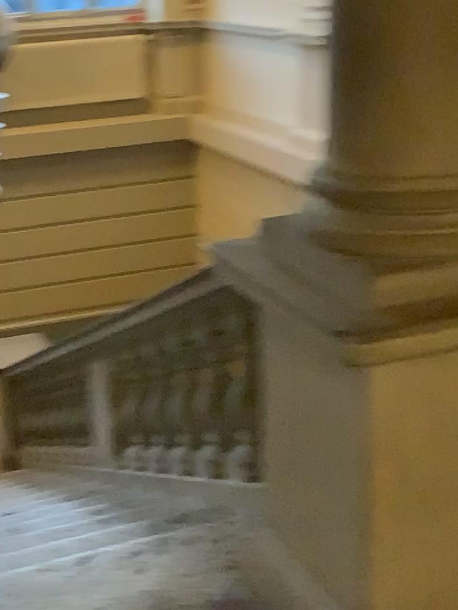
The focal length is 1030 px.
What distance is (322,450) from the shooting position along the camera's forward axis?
210 centimetres

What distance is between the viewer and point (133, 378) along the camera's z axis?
3.99m

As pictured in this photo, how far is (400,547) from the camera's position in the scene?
7.19 ft

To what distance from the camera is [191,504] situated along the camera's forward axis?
3.43 m

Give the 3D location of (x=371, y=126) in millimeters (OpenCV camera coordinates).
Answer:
(267, -337, 1966)

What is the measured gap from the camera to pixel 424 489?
2.18 metres

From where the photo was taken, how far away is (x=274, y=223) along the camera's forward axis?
7.06ft

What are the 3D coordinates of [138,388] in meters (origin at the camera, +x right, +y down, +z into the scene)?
(-0.35, 0.32, 3.97)

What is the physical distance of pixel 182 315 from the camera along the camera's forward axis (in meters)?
3.32

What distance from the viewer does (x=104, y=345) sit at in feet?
13.0

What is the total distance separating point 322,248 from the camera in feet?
6.65

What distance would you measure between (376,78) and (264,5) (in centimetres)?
30

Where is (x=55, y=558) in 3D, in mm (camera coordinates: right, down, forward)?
(-488, 716, 2884)
